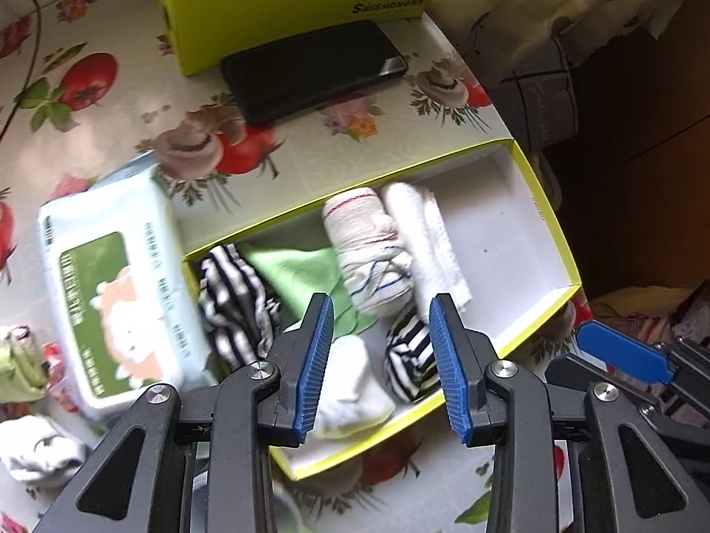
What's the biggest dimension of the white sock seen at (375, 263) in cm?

8.2

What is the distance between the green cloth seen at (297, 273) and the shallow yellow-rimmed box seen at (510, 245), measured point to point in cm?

19.0

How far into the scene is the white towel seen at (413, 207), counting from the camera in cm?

24.1

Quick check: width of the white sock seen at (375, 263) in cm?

4.1

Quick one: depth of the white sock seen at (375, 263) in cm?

20.1

